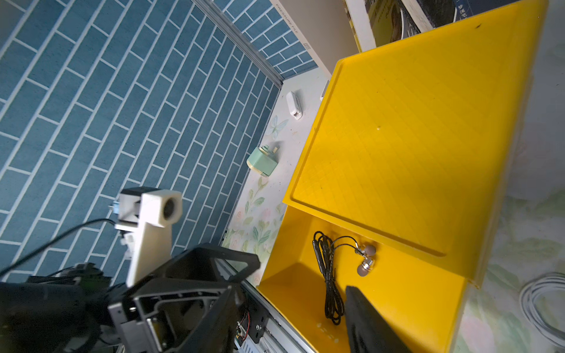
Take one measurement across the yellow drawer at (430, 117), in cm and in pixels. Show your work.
True size ≈ 20.3 cm
Opposite edges: (381, 243), (469, 18)
Apparent size = √((469 − 381)² + (243 − 18)²) = 242 px
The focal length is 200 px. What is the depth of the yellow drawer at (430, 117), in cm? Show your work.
Distance = focal length × true size / apparent size = 200 × 20.3 / 242 = 16.8 cm
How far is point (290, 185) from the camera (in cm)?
25.7
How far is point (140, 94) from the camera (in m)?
0.58
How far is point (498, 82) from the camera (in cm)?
14.8
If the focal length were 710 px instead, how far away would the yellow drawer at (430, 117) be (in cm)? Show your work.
Distance = focal length × true size / apparent size = 710 × 20.3 / 242 = 59.6 cm
